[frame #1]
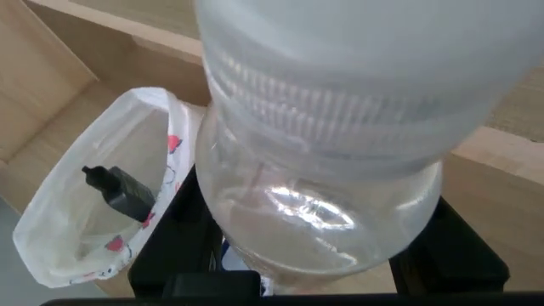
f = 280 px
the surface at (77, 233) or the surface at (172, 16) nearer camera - the surface at (172, 16)
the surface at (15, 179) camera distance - 0.592 m
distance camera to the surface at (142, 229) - 0.423 m
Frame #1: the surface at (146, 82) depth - 0.695 m
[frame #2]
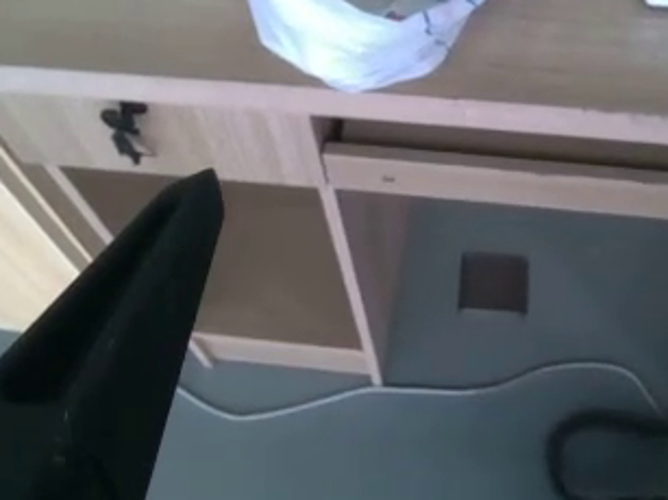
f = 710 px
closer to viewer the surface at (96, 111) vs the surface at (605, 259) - the surface at (96, 111)
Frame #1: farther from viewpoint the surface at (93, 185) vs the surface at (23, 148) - the surface at (23, 148)
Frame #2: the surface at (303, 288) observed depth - 1.123 m
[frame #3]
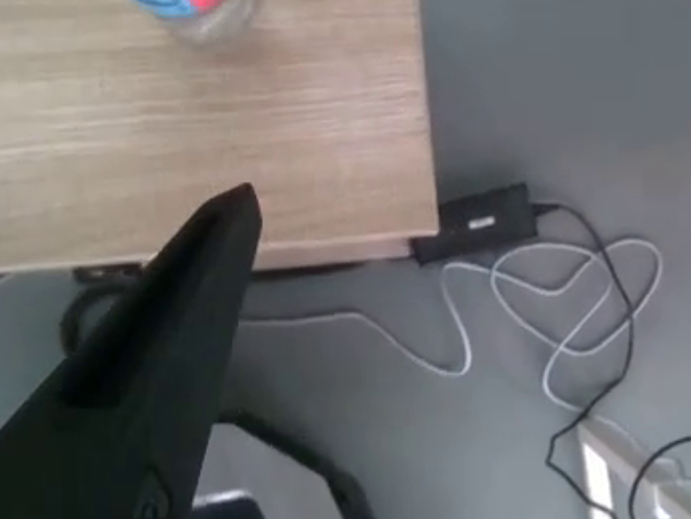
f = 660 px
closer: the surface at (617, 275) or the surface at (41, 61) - the surface at (41, 61)
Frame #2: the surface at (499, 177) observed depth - 0.591 m
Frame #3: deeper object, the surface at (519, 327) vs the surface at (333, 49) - the surface at (519, 327)
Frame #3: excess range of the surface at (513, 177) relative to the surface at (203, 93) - 0.708 m
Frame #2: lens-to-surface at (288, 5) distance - 0.448 m
